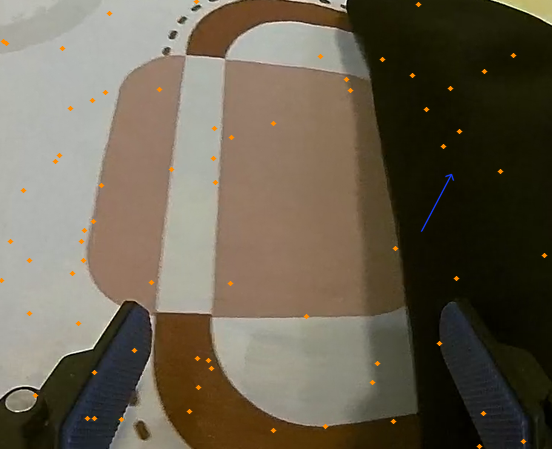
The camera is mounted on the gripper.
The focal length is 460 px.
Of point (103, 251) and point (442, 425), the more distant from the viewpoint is point (103, 251).
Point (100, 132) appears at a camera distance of one hundred seventy-two millimetres.
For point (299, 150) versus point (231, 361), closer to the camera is point (231, 361).
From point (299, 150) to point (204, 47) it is seventy-one millimetres.
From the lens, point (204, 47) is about two hundred five millimetres away.
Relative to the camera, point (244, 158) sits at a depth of one hundred eighty-one millimetres.
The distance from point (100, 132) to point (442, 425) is one hundred sixty-five millimetres.
